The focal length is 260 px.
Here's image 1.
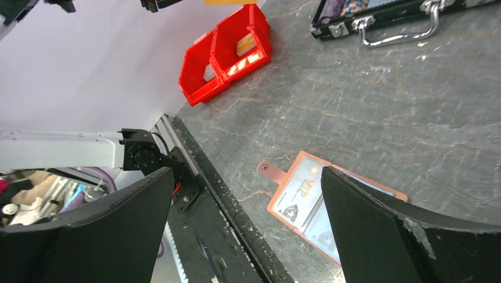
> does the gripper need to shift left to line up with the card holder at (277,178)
no
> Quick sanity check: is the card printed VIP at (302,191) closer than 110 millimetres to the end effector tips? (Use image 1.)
no
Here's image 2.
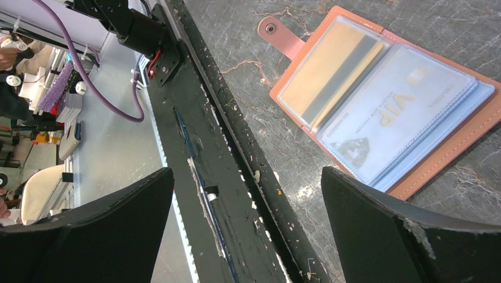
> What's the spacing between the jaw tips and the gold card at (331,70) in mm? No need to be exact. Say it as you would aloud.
one hundred thirty millimetres
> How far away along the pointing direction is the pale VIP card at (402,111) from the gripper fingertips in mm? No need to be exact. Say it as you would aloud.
forty-eight millimetres
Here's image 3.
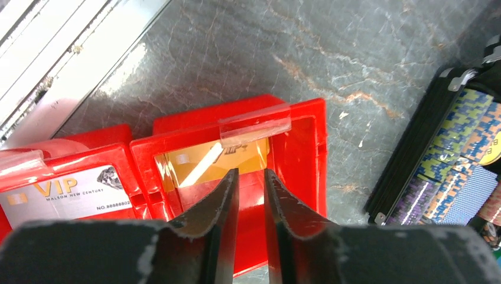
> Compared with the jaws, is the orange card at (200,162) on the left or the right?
left
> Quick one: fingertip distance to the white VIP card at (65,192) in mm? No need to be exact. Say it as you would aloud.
one hundred fifty-one millimetres
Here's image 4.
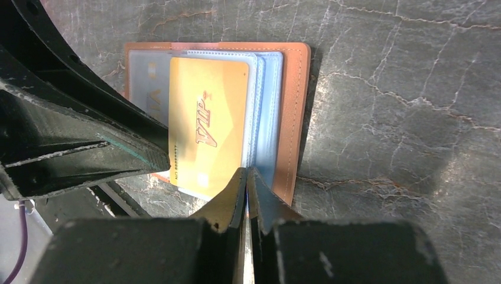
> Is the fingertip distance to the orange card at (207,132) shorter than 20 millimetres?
no
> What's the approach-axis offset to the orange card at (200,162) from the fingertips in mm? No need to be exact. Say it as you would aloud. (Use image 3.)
forty-six millimetres
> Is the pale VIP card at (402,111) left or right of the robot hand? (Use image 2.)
right
